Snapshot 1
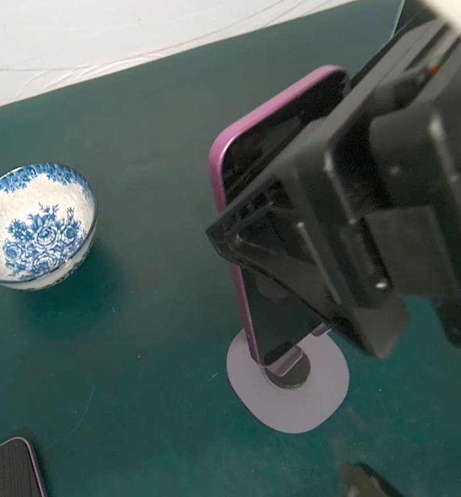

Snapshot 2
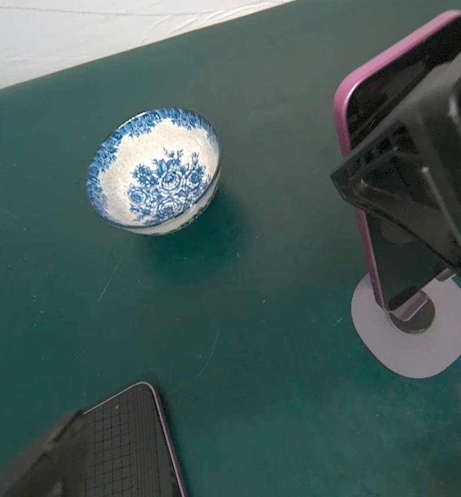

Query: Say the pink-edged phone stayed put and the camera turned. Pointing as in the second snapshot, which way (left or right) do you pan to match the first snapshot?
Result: right
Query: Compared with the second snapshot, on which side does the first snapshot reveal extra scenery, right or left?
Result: right
